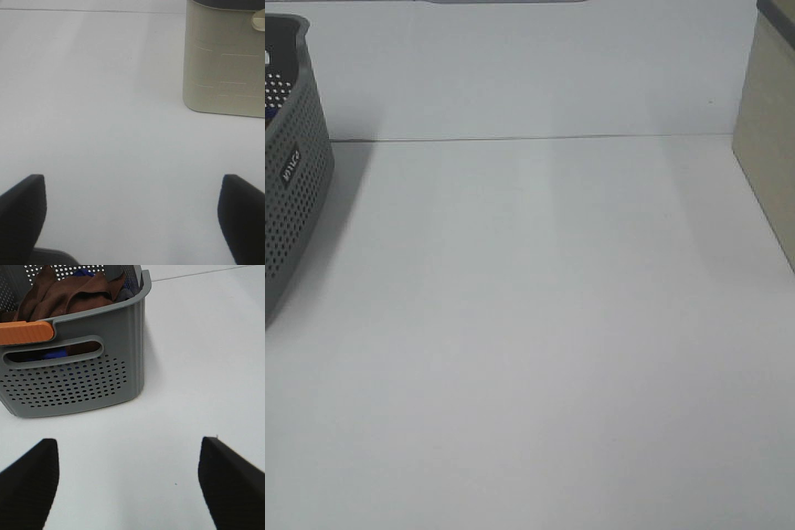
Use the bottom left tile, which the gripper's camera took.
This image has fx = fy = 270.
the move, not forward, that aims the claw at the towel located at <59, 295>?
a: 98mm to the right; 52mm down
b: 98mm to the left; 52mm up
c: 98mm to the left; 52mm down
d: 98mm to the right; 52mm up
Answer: b
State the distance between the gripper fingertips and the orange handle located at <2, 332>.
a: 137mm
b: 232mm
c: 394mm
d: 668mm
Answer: b
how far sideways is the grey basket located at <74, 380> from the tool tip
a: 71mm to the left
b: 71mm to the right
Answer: a
